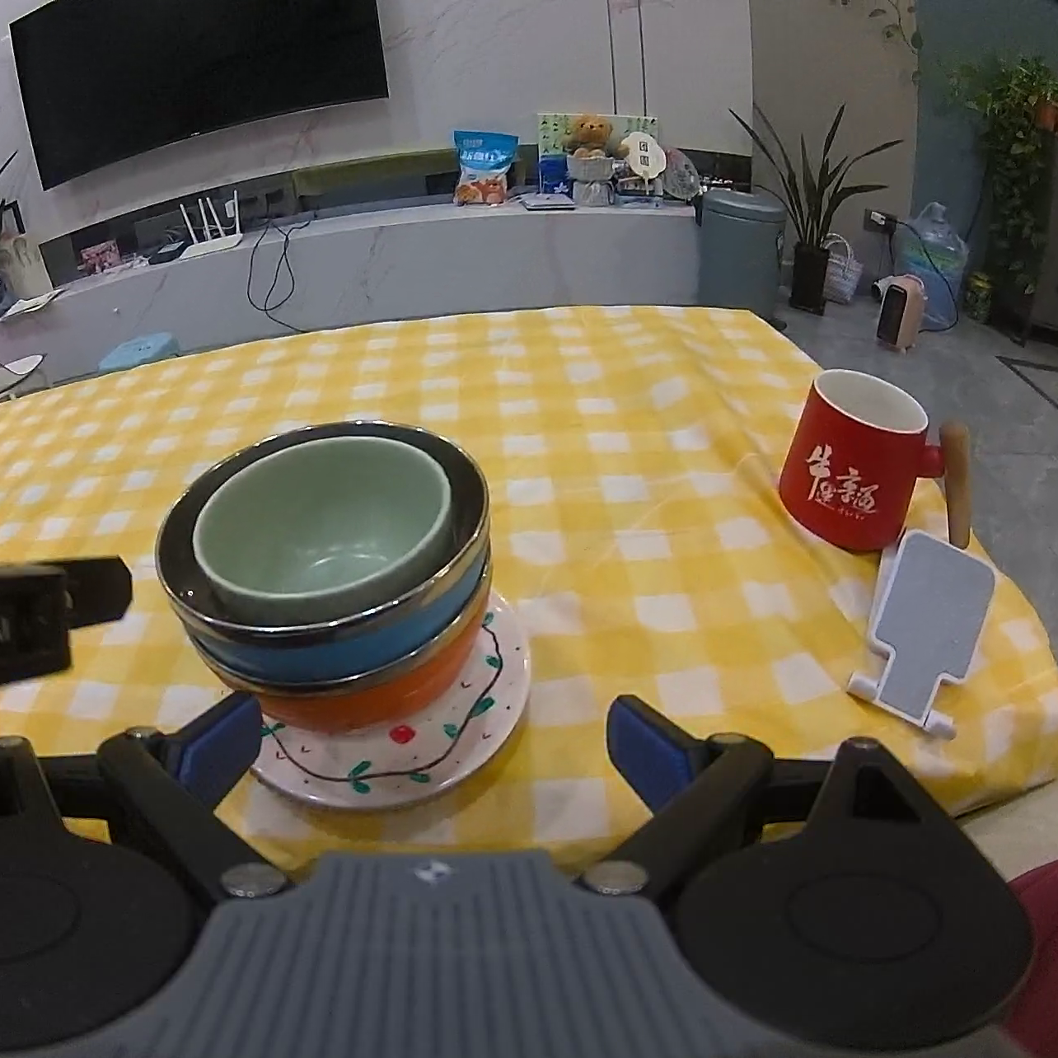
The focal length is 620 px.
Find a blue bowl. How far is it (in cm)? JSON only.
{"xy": [356, 648], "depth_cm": 19.7}
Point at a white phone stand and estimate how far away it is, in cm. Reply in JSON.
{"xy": [929, 635], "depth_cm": 24.7}
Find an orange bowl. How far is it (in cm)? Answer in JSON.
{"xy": [381, 701], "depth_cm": 21.8}
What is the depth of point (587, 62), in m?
1.455
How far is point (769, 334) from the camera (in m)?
0.603
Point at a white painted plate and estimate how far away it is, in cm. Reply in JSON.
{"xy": [447, 742], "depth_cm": 26.7}
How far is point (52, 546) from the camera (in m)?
0.441
